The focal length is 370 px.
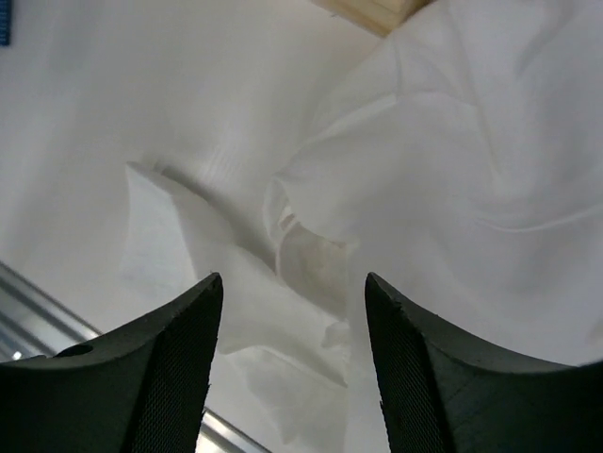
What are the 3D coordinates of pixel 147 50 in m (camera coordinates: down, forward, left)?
(-0.150, 0.308, 0.129)

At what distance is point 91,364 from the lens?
62mm

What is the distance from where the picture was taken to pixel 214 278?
0.14m

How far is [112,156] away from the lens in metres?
0.32

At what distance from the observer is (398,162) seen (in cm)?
19.1

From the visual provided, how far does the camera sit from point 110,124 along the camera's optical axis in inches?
12.56

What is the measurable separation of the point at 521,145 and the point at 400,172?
0.198 ft

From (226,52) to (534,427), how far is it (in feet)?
1.01

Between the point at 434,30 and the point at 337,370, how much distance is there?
0.756 ft

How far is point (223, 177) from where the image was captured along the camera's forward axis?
29.6 cm

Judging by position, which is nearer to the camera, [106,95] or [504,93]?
[504,93]

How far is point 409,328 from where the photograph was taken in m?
0.09

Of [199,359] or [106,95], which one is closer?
[199,359]

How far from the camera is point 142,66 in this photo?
0.31m

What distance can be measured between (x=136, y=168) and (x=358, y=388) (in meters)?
0.24

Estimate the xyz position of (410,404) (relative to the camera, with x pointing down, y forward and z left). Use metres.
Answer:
(0.043, 0.091, -0.027)

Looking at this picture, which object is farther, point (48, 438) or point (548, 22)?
point (548, 22)
